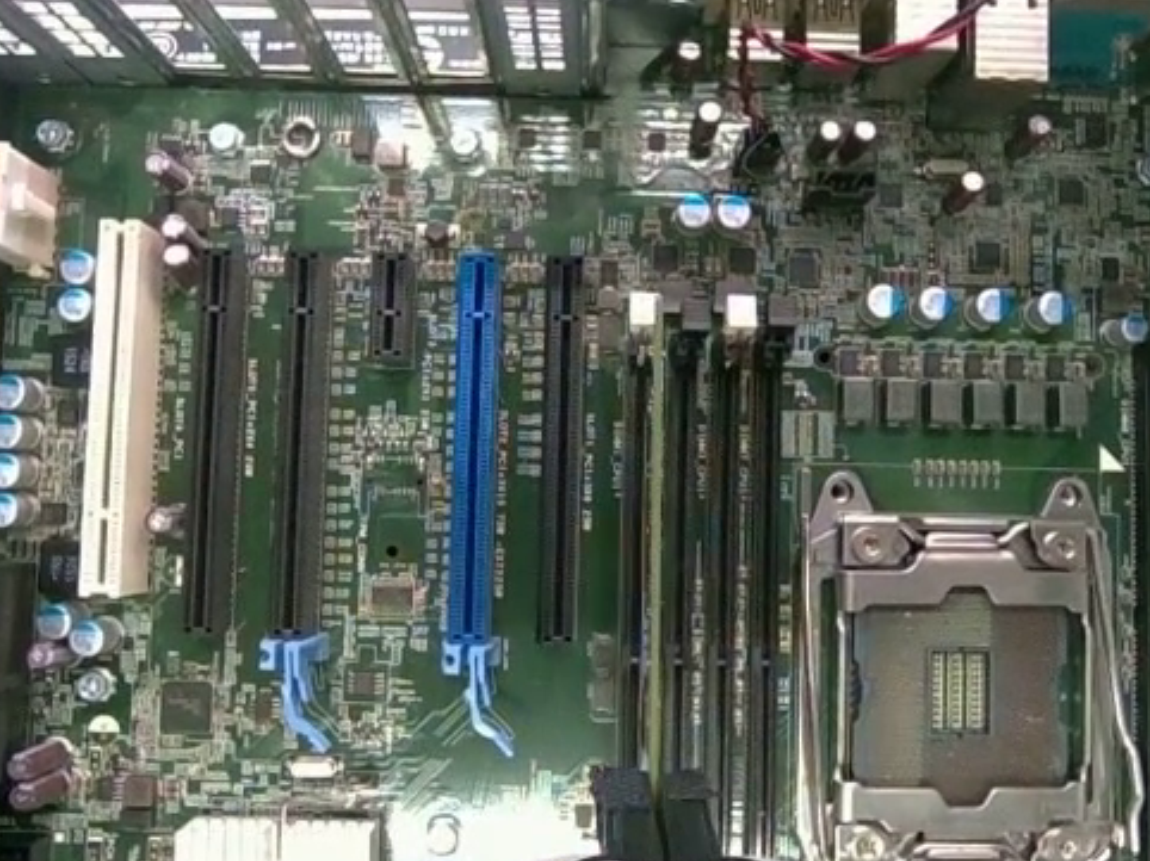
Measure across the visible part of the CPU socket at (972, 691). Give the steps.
Actual span: about 7.7 cm
Edge pixels: (797, 686), (1123, 696)
Span in pixels = sqrt((1123 - 797)^2 + (696 - 686)^2) = 326 px
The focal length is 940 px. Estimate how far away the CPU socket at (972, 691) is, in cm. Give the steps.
Distance = focal length * actual span / span in pixels = 940 * 7.7 / 326 = 22.2 cm
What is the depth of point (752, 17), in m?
0.21
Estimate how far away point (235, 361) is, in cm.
22.3
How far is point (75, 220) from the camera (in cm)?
22.6
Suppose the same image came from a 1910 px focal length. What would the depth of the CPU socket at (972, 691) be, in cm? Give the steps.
Distance = focal length * actual span / span in pixels = 1910 * 7.7 / 326 = 45.1 cm
